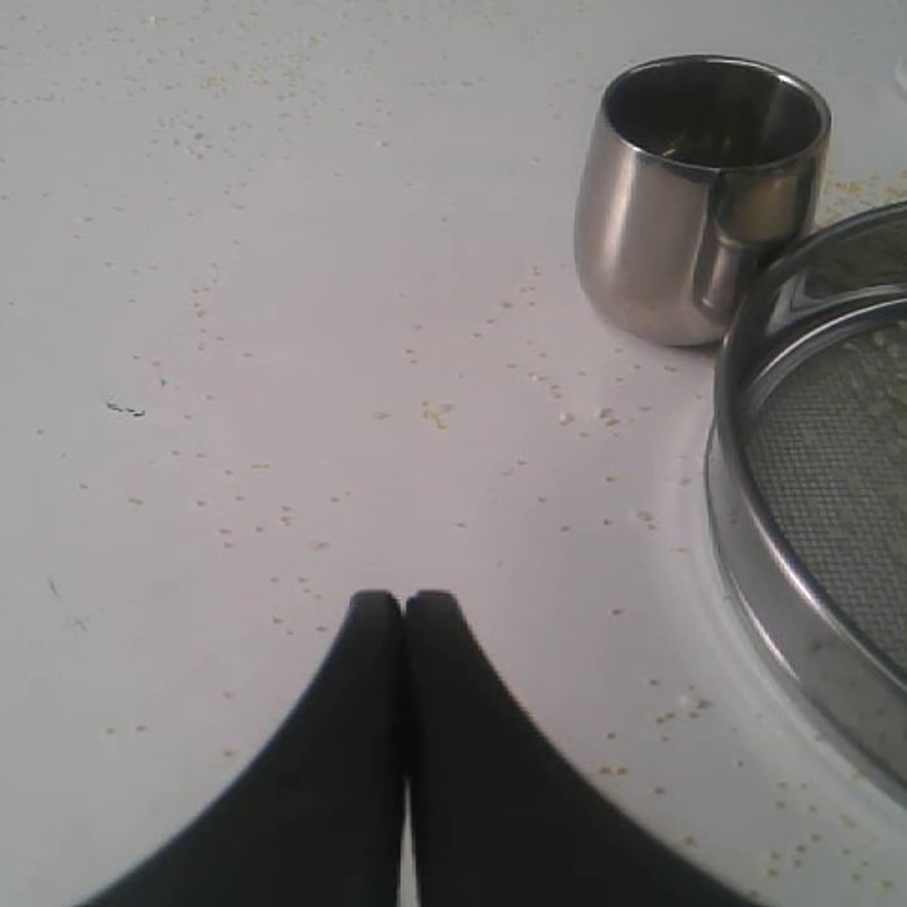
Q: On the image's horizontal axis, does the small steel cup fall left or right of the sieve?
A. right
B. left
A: B
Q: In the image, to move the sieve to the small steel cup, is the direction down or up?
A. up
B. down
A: A
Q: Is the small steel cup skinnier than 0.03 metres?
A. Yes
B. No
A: B
